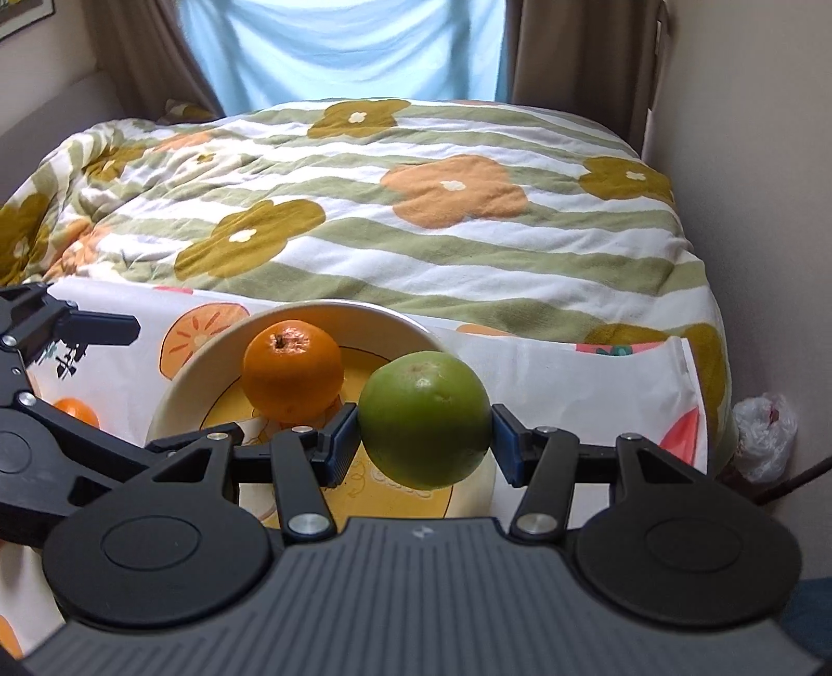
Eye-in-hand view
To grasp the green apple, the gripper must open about 1.7 inches.
